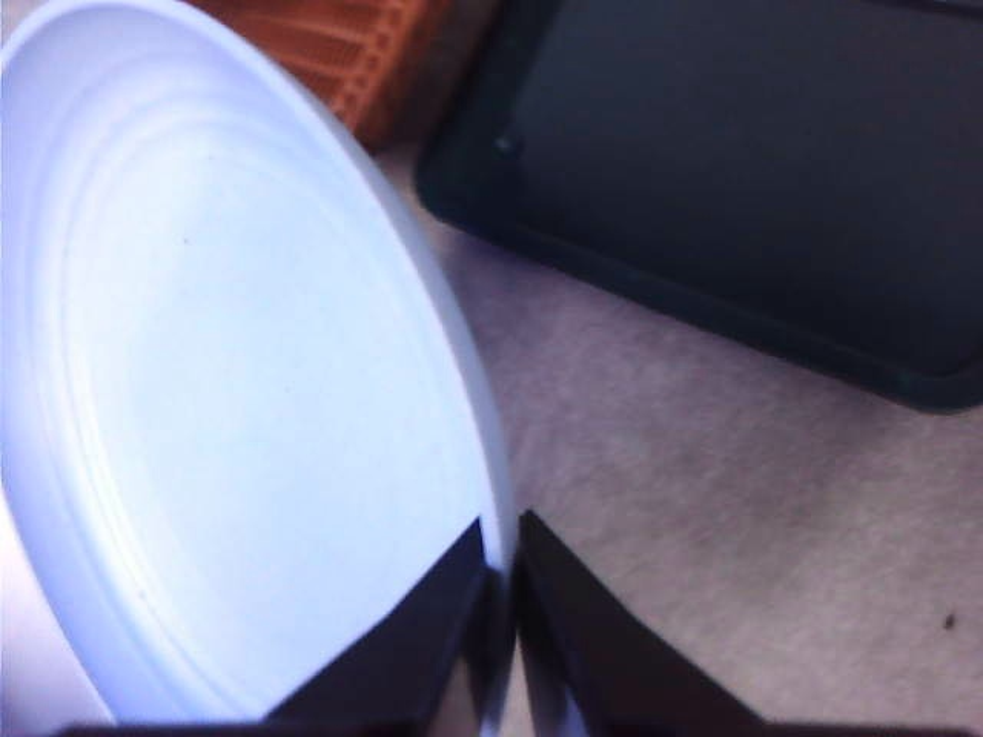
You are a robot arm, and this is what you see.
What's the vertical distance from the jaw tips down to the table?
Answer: 16.7 centimetres
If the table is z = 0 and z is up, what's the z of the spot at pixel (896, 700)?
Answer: 0.0 centimetres
